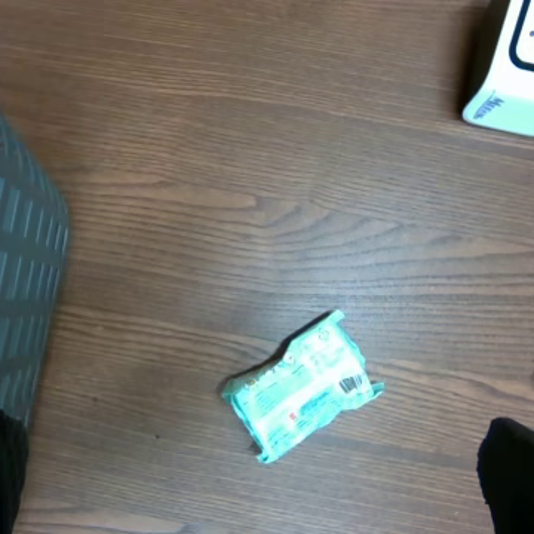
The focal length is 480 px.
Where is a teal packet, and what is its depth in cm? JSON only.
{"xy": [287, 398], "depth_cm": 38.3}
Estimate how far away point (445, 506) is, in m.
0.41
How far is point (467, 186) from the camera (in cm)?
43.6
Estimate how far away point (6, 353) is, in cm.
28.1
